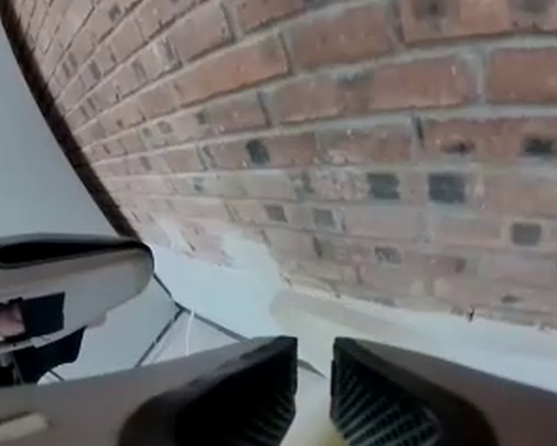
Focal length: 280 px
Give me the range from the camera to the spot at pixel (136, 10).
roughly 35.0 centimeters
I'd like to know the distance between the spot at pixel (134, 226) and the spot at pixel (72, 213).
roughly 22.6 centimeters
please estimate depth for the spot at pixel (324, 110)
roughly 30.0 centimeters
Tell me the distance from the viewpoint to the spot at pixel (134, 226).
roughly 101.5 centimeters
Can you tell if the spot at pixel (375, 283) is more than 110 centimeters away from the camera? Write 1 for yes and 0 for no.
0
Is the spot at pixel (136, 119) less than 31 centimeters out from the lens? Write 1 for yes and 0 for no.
0
